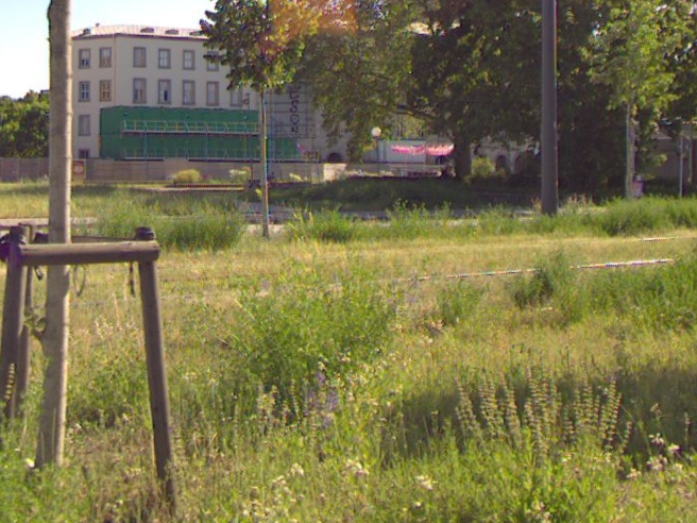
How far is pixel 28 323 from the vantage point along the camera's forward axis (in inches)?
335

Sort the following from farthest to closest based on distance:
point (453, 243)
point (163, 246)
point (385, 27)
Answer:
point (385, 27) > point (453, 243) > point (163, 246)

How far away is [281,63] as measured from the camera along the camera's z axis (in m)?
20.0

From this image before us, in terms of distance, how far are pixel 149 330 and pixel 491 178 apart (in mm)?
44778

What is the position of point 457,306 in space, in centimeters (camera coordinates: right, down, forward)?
(88, 35, 937)

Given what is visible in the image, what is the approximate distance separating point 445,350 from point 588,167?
41.4m

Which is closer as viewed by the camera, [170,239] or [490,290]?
[490,290]

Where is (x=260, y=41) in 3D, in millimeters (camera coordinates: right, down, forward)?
(-1659, -4015, 19786)

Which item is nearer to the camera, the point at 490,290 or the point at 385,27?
the point at 490,290

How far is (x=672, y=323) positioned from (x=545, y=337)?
76.2 inches

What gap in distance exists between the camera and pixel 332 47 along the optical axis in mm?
68859

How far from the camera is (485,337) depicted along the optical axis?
8859mm

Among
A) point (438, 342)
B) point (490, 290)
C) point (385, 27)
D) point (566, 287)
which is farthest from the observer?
point (385, 27)

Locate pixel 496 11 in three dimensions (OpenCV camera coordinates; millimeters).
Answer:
(5976, -9991, 44538)

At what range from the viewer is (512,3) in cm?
4339

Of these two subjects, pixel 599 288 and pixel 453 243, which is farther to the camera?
pixel 453 243

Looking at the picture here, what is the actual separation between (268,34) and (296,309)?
14.0m

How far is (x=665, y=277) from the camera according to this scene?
10659 mm

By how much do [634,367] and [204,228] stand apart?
982cm

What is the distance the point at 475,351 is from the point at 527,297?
2.97m

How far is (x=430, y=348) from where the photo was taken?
819cm

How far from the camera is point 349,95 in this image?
6501 cm

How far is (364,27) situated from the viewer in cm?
6251
